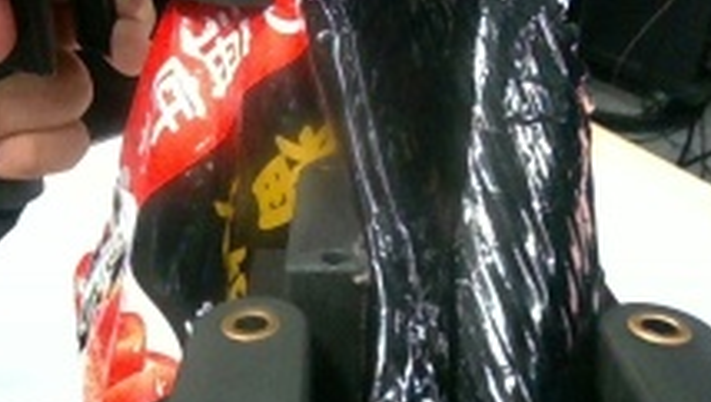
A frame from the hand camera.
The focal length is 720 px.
Query: Measure the point @ (470, 197) to point (642, 323), straight line. Measure in metres.
Result: Around 0.022 m.
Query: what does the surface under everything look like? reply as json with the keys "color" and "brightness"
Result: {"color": "white", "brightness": "very bright"}
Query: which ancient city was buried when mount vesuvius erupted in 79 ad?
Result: pompeii was buried by that eruption, along with nearby herculaneum.
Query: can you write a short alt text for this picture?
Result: a close-up of a shiny black and red package with yellow markings, seen between dark gripper parts above a white surface.
Query: I'm trying to tell which is farther from the camera, point (383, 264) or point (131, 390).
Result: Point (131, 390).
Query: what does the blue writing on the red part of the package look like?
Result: the writing on the red part is actually white, and it looks like large east asian characters.
